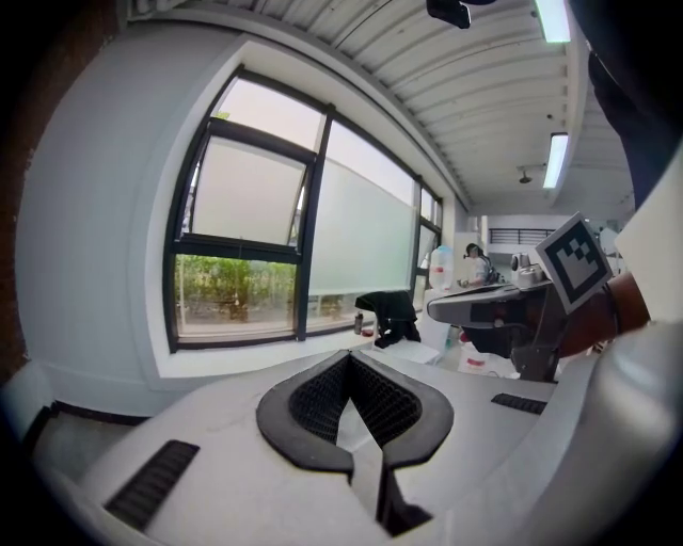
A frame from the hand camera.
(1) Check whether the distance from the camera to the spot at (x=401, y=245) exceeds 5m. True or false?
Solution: false
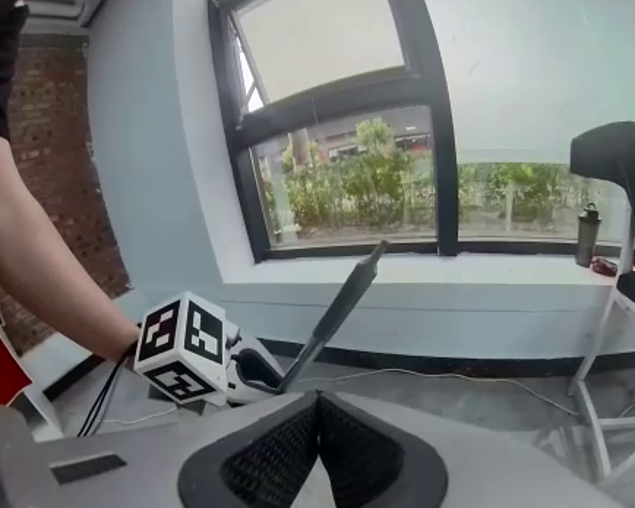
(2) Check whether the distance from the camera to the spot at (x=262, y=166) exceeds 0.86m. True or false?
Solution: true
